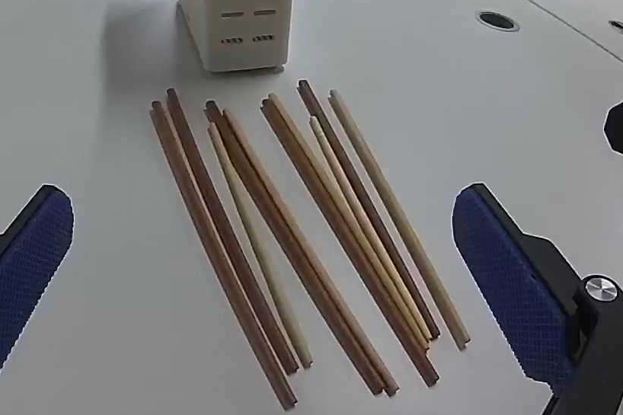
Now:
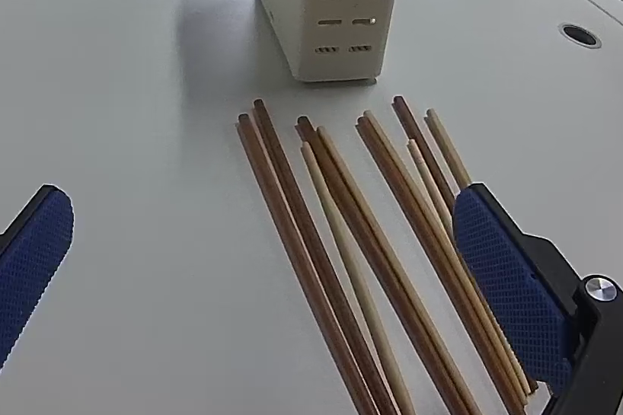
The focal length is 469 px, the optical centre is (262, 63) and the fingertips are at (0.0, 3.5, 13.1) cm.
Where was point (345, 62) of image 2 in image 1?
[250, 51]
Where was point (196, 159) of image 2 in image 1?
[114, 145]
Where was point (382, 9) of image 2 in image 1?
[281, 0]
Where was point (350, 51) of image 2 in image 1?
[255, 40]
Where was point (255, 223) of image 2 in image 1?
[165, 197]
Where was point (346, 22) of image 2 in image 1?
[248, 14]
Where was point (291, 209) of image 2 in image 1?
[197, 182]
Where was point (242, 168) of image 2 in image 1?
[154, 149]
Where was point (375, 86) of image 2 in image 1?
[282, 73]
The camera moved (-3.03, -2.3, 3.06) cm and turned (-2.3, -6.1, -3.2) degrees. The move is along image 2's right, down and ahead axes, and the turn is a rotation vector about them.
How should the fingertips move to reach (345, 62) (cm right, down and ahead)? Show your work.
In image 1: (250, 51)
Lens distortion: small
Corrected for the turn = (250, 51) rotated by (2.3, 6.1, 3.2) degrees = (301, 33)
Disparity in x = 301 - 345 = -44 px
Pixels from centre = 301 - 262 = 39 px
Depth = (focal length * move right - pixels from centre * move ahead) / disparity = (469 * (-3.03) - 39 * 3.06) / (-44) = (-1421.07 - 119.34) / (-44) = -1540.41 / (-44) = 35.0 cm
Right of the camera = (x - centre x) * depth / focal length = (345 - 262) * 35.0 / 469 = 6.2 cm
Down from the camera = (y - centre y) * depth / focal length = (62 - 63) * 35.0 / 469 = -0.1 cm
Offset = (right, down, depth) - fingertips = (6.2, -0.1, 35.0) - (0.0, 3.5, 13.1) = (6.2, -3.6, 21.9) cm
Would the fingertips close on that exact spot? no
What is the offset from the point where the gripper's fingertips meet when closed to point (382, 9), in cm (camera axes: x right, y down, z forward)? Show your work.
In image 1: (281, 0)
Lens distortion: too large to triangulate
Depth ~ 33.0 cm
Right of the camera ~ 8.7 cm
Down from the camera ~ -3.9 cm
Offset = (right, down, depth) - fingertips = (8.7, -3.9, 33.0) - (0.0, 3.5, 13.1) = (8.7, -7.4, 19.9) cm
Would the fingertips close on that exact spot? no
